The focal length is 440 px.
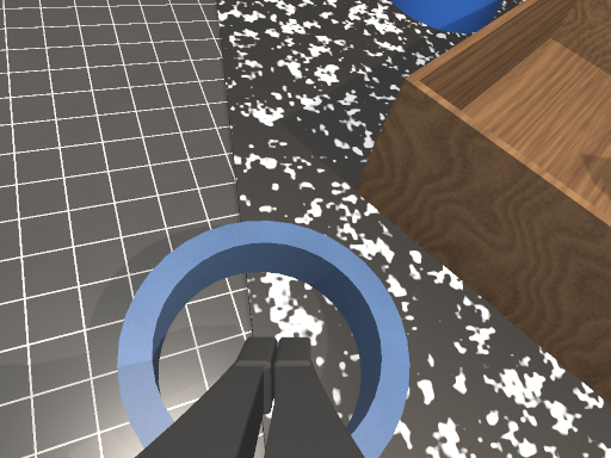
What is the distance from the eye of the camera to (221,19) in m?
0.279

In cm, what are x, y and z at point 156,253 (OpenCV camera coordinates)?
(-6.2, 1.0, 18.6)

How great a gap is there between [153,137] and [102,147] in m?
0.024

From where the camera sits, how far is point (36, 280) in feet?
0.557

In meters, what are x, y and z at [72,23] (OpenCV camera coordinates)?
(-0.134, -0.118, 0.254)

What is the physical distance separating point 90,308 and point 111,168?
69 mm

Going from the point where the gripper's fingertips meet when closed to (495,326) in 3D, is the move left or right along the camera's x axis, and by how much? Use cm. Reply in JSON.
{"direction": "right", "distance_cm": 9.2}

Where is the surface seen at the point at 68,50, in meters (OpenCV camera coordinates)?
(-0.129, -0.097, 0.241)

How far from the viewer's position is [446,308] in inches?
7.68

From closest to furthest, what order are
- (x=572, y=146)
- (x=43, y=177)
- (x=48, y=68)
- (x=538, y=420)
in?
(x=538, y=420) < (x=43, y=177) < (x=48, y=68) < (x=572, y=146)

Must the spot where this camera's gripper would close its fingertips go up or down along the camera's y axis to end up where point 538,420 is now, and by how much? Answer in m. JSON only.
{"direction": "down", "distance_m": 0.035}

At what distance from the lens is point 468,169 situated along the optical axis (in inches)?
6.66

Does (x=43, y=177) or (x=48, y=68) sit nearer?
(x=43, y=177)

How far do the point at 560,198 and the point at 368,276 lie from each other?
7.1cm

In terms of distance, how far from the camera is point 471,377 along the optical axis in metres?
0.179

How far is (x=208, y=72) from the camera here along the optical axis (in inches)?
9.99

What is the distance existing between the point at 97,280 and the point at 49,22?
0.170 m

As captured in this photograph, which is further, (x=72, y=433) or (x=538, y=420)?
(x=538, y=420)

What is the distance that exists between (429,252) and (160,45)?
19.2 centimetres

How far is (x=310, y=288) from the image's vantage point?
18.8cm

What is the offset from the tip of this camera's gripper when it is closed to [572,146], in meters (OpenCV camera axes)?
(0.173, -0.092, 0.132)

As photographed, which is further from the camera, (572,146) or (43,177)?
(572,146)

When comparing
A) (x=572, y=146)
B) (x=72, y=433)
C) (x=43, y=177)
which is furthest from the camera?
(x=572, y=146)

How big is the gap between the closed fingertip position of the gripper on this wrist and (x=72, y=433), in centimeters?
7.3

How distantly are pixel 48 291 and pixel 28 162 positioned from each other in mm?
66

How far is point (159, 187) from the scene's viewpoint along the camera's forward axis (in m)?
0.204

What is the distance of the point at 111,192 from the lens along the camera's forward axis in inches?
7.78
